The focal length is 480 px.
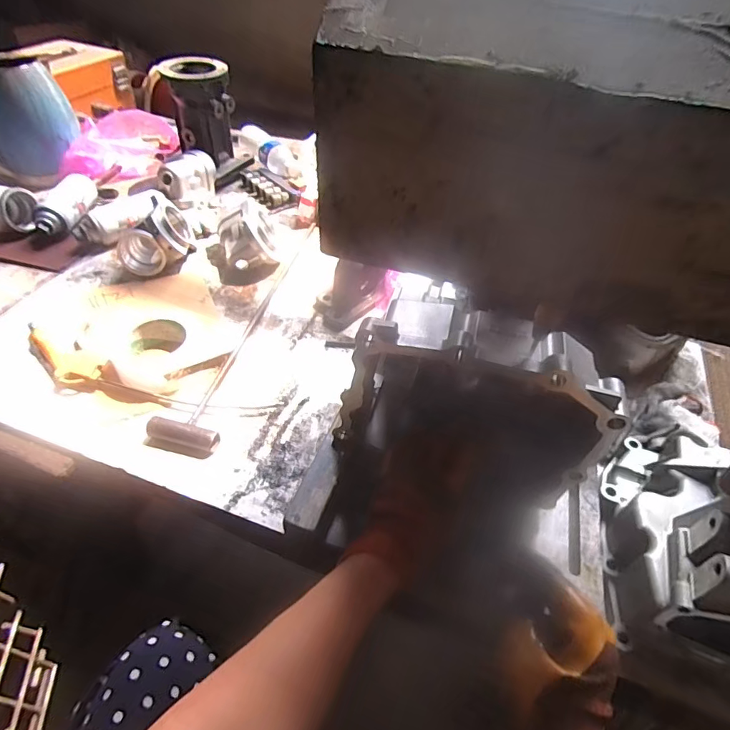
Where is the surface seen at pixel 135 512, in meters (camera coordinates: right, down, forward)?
(-0.451, 0.290, 0.934)

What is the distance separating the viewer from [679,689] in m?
0.427

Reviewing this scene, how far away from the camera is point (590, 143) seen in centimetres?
19.4

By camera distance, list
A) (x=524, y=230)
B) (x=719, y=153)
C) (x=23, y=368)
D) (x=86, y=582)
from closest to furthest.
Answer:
1. (x=719, y=153)
2. (x=524, y=230)
3. (x=23, y=368)
4. (x=86, y=582)

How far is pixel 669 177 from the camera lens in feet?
0.634

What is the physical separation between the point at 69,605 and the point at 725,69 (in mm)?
1003

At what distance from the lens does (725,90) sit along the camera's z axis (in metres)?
0.175

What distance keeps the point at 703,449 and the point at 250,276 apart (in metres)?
0.684

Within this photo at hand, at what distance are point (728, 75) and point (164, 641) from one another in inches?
22.26

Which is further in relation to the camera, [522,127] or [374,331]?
[374,331]

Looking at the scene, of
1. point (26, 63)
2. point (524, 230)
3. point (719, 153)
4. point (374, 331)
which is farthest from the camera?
point (26, 63)

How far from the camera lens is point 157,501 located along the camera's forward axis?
98.0cm

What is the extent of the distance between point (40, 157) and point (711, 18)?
1148 millimetres

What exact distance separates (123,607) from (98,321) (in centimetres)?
54.1

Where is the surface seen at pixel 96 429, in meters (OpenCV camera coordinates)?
(-0.326, 0.078, 0.578)

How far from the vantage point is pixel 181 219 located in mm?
826

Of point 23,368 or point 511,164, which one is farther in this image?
point 23,368

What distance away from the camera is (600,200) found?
210mm

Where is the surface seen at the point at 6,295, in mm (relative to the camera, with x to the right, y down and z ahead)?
(-554, -107, 735)

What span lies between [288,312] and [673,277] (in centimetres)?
58.9

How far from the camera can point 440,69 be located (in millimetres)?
189

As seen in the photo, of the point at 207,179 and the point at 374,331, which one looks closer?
the point at 374,331

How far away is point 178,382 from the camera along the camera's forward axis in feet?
2.032
